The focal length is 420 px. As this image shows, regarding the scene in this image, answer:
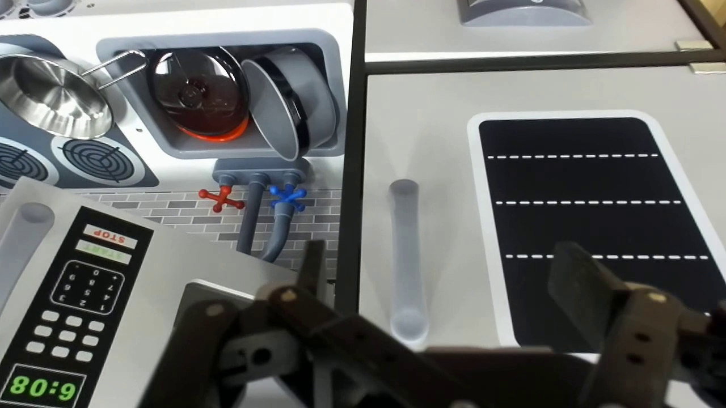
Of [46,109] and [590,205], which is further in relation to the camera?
[46,109]

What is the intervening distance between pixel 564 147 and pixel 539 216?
63mm

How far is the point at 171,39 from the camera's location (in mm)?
420

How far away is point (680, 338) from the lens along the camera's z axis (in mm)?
111

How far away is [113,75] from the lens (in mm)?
458

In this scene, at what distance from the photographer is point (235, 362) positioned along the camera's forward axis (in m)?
0.11

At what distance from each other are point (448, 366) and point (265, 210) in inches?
19.79

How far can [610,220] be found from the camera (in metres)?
0.25

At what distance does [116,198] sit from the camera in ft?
2.09

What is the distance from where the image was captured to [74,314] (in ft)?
0.83

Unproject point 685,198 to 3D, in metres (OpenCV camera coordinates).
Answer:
(0.201, -0.005, 0.259)

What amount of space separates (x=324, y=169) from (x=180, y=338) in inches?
19.16

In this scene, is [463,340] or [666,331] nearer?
[666,331]

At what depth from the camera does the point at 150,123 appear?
52.1cm

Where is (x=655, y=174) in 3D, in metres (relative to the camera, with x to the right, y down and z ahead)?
(0.190, -0.020, 0.270)

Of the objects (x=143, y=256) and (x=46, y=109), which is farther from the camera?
(x=46, y=109)

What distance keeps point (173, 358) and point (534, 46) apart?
1.173 feet
